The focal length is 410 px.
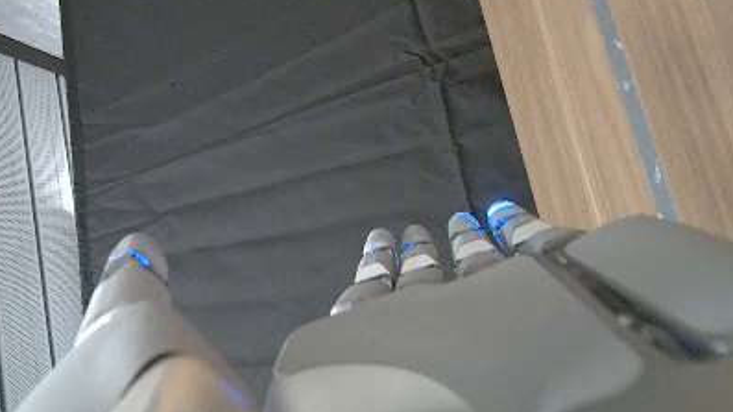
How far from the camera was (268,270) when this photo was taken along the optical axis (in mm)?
707

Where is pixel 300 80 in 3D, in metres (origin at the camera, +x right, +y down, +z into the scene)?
(-0.117, -0.200, 0.688)

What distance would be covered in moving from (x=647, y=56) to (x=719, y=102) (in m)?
0.051

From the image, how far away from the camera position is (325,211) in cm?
68.3

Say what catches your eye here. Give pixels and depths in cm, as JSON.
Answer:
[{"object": "black curtain", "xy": [263, 69], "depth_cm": 70.5}]

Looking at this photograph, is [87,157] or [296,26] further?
[87,157]

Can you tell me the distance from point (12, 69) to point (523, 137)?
1786 millimetres

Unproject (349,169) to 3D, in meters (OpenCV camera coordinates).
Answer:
(-0.031, -0.057, 0.672)

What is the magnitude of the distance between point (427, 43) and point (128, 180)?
618 millimetres

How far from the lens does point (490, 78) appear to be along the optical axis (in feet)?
2.002

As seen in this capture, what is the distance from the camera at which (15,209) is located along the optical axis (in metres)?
1.290

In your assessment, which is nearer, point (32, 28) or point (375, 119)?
point (375, 119)

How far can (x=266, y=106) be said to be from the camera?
704mm

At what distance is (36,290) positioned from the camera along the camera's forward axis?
1.320m

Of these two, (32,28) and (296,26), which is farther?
(32,28)

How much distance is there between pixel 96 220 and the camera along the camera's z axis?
2.556 feet

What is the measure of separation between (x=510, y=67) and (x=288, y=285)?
17.86 inches

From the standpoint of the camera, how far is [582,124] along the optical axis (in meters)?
0.341
